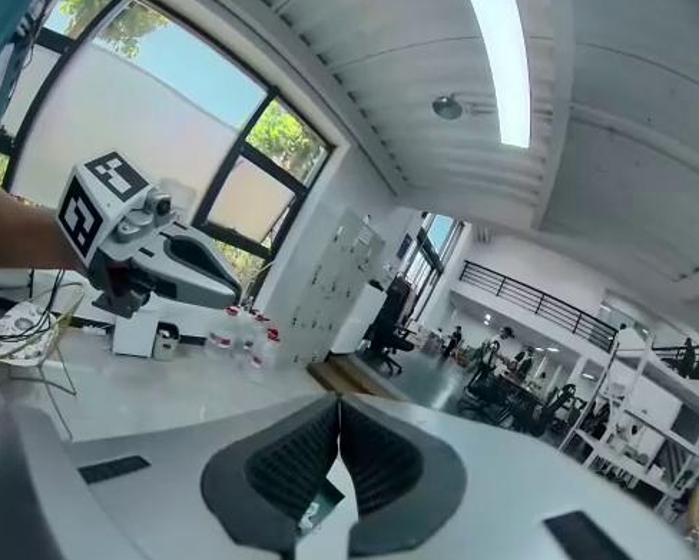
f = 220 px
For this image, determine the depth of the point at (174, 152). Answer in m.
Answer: about 1.63 m
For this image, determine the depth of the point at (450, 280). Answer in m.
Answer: about 7.04 m
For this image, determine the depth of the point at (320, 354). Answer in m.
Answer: about 3.11 m
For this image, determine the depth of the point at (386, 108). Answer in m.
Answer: about 2.16 m
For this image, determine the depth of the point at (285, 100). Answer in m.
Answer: about 2.14 m
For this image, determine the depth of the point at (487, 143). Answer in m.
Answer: about 1.91 m
